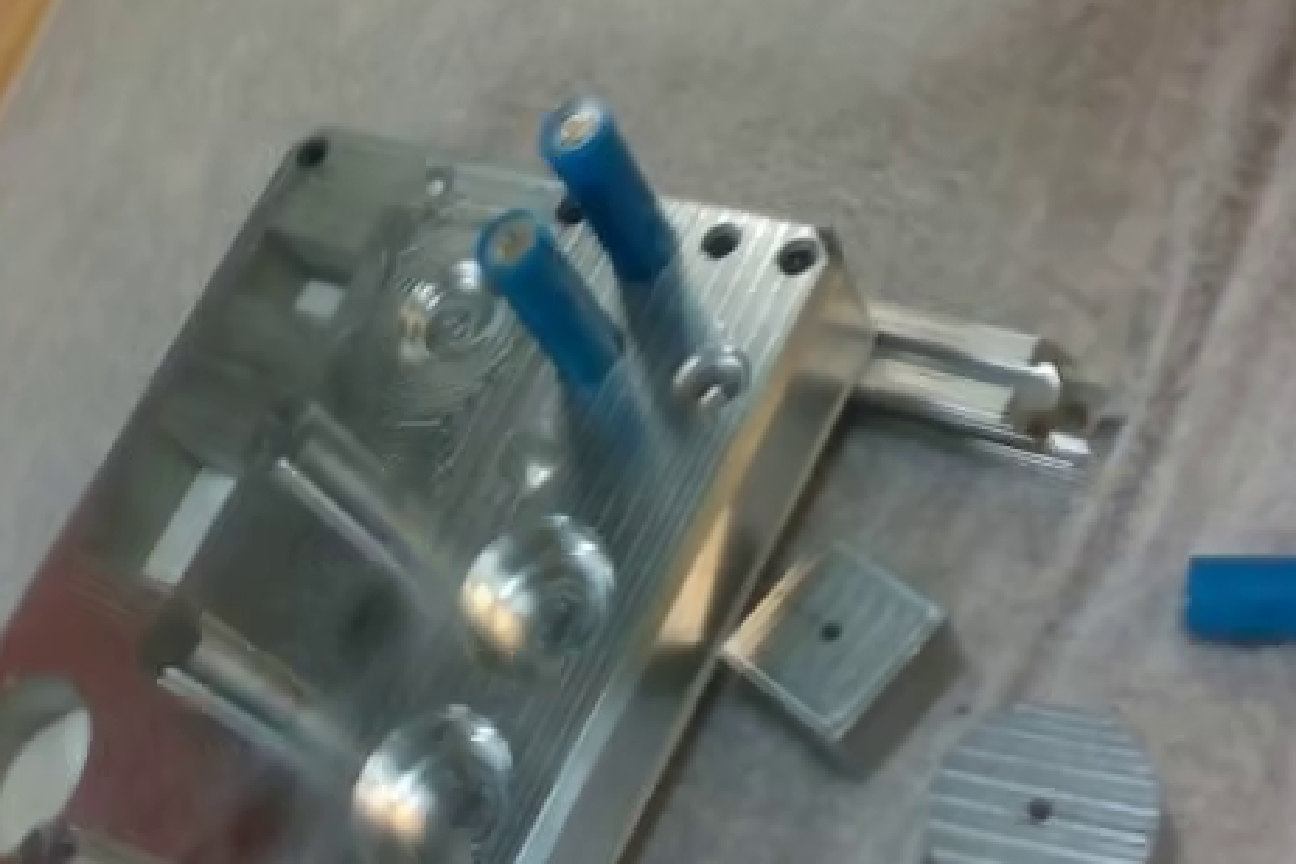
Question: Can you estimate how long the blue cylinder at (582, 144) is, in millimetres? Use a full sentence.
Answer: The estimated length of the blue cylinder at (582, 144) is 49 millimetres.

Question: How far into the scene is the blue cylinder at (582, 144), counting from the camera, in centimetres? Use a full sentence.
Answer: The depth of the blue cylinder at (582, 144) is 39.3 centimetres.

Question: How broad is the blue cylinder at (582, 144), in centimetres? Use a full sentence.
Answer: The breadth of the blue cylinder at (582, 144) is about 1.7 centimetres.

